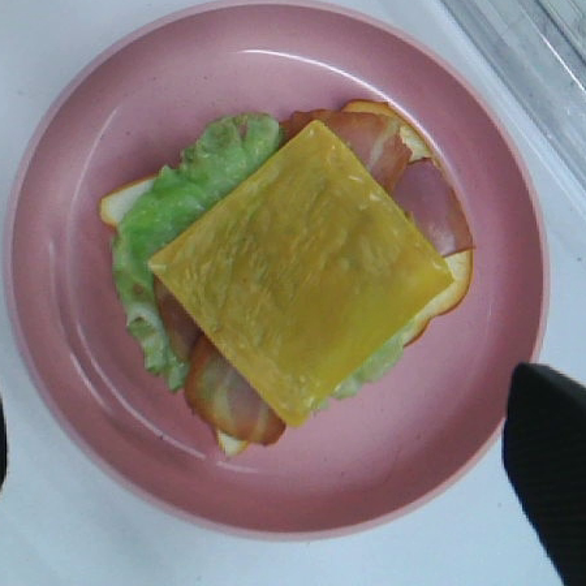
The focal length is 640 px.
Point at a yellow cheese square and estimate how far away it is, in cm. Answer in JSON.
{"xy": [305, 267], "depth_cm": 22.9}
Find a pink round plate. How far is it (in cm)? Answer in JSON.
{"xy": [371, 456], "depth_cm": 26.1}
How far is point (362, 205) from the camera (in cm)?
23.1
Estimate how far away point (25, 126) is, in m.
0.26
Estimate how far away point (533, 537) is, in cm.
27.9
